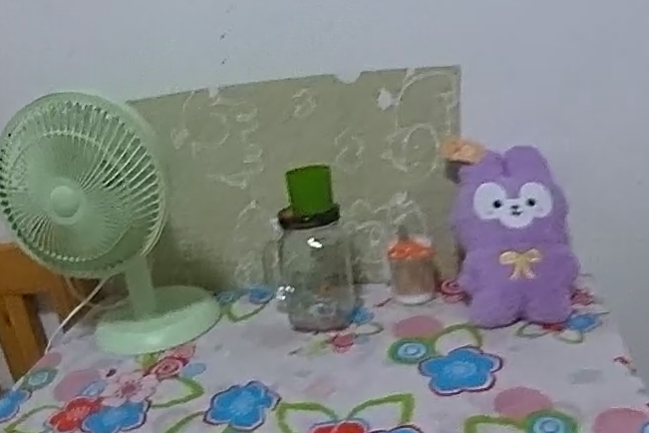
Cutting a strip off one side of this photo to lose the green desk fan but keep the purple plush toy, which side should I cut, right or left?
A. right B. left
B.
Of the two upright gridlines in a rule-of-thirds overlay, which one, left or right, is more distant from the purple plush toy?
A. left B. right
A.
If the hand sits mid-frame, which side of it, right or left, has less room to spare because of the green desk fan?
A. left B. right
A.
